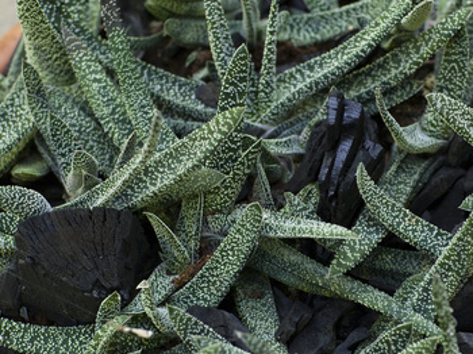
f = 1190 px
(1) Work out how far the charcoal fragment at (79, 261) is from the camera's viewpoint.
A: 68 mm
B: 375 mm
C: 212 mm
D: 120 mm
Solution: B: 375 mm
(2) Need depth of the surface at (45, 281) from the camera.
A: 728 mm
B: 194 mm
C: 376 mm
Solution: C: 376 mm
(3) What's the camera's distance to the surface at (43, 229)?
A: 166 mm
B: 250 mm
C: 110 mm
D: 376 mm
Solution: D: 376 mm
